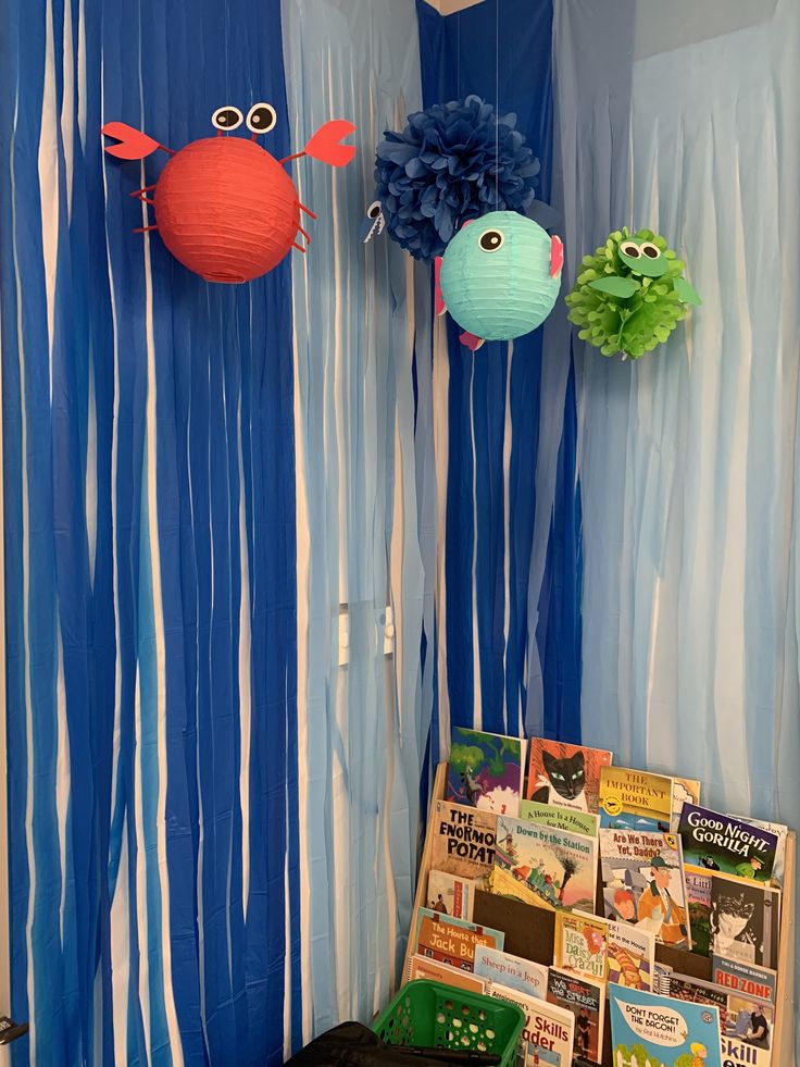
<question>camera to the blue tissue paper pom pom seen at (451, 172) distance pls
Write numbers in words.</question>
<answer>two hundred forty centimetres</answer>
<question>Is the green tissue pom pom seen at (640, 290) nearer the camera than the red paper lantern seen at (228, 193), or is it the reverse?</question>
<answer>the red paper lantern</answer>
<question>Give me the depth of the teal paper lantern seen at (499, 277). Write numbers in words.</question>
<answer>two hundred twenty-four centimetres</answer>
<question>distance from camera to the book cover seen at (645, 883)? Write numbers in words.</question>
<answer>two hundred fifty-two centimetres</answer>
